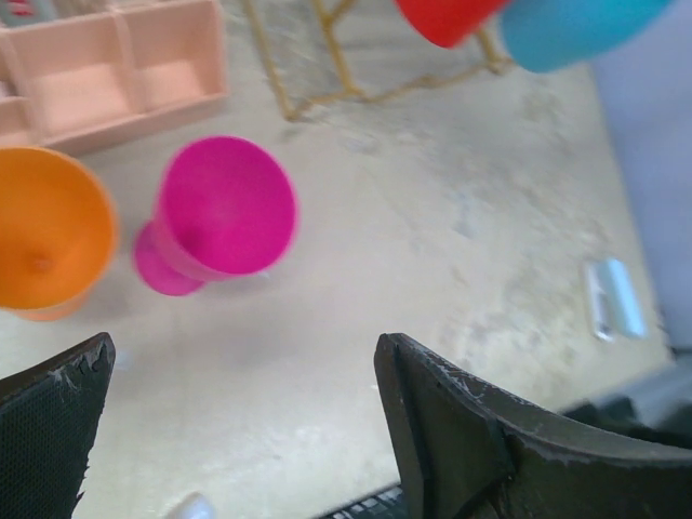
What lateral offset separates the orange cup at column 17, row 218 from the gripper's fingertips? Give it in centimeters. 15.1 left
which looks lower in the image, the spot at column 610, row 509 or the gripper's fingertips the spot at column 610, row 509
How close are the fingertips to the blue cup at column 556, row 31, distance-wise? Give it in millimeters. 330
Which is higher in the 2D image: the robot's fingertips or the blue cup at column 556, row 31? the blue cup at column 556, row 31
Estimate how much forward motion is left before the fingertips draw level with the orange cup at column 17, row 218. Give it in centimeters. 12.9
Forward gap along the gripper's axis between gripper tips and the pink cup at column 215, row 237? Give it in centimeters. 16.6
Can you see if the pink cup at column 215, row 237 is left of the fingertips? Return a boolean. true
